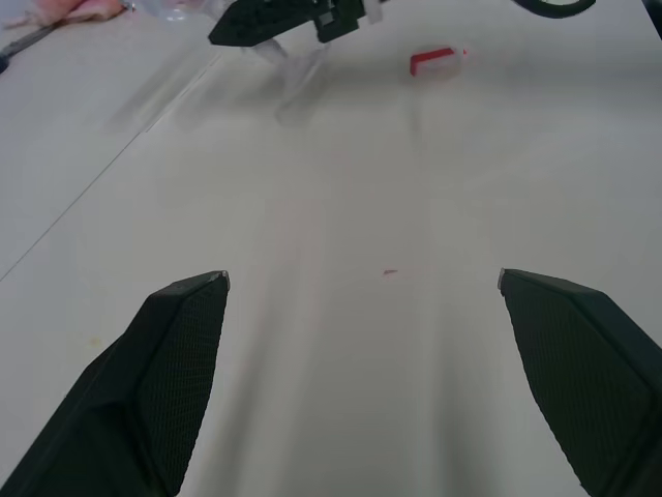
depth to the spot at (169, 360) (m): 0.068
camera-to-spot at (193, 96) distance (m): 0.368
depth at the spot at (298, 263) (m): 0.223
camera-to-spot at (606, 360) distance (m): 0.065
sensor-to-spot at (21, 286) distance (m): 0.245
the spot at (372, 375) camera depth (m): 0.176
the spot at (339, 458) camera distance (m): 0.157
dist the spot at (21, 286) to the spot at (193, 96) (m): 0.214
